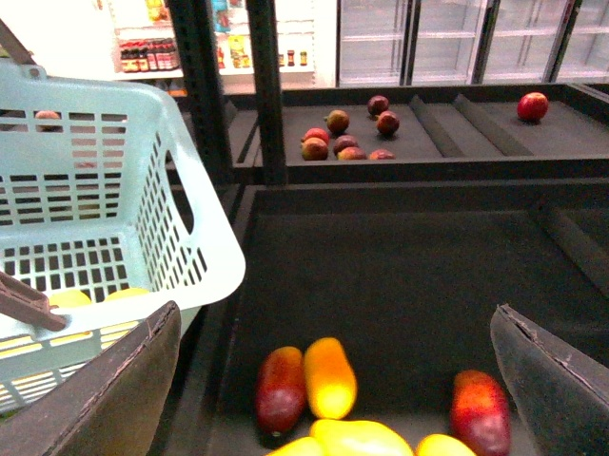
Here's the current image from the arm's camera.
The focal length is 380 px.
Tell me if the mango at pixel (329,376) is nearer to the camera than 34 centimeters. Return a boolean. false
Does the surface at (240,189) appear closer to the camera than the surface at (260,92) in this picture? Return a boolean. false
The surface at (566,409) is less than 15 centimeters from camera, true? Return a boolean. true
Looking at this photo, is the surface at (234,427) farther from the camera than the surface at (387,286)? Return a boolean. false
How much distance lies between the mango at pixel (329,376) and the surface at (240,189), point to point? Around 40.0 centimeters.
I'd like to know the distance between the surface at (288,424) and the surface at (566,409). It comes to 44.0 centimeters.
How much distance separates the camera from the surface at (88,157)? 42.9 centimeters or so.
